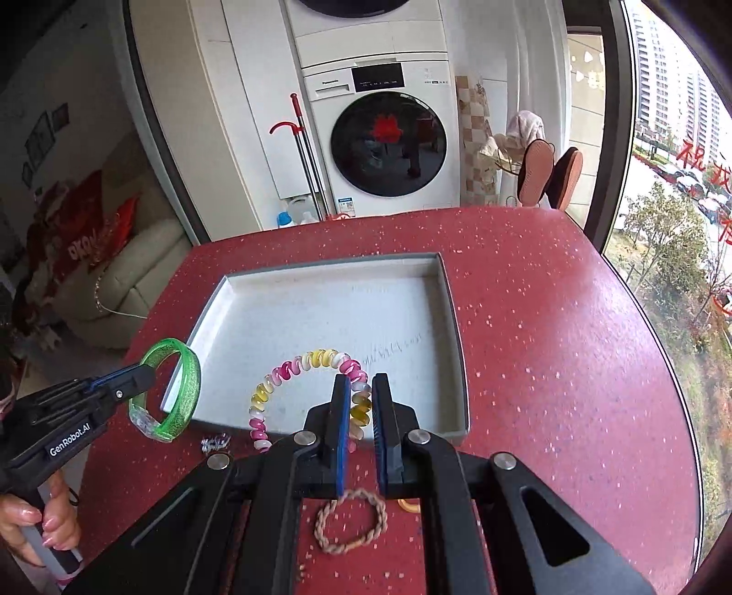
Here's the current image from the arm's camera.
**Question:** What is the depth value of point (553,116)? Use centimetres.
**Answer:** about 65.4cm

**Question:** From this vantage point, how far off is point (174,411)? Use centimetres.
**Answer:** about 13.5cm

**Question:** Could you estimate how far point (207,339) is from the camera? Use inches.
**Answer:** about 12.6in

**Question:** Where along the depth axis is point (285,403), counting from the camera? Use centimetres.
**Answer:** about 25.2cm

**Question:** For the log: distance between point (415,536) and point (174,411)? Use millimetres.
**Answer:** about 188mm

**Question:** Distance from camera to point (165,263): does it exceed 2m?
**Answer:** no

